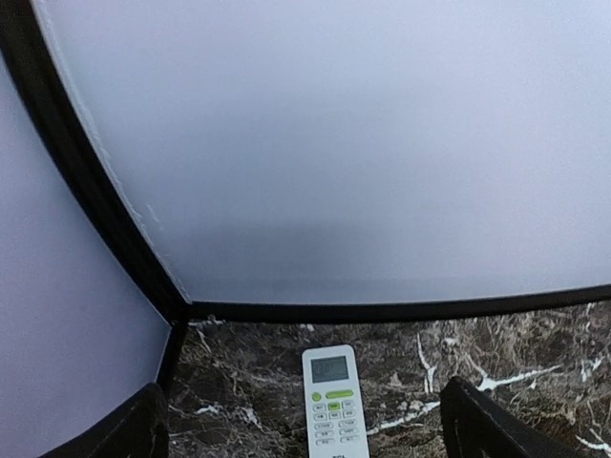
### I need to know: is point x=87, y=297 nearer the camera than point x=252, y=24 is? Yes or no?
no

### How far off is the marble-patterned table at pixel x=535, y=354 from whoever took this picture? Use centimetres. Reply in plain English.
I'd estimate 29.2 cm.

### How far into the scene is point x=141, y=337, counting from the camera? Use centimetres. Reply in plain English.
It's 36.1 cm away.

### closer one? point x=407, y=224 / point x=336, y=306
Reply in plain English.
Point x=407, y=224, it seems.

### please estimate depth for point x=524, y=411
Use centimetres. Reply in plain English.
Somewhere near 25.1 cm.

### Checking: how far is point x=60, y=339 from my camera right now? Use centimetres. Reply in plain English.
Looks like 23.7 cm.

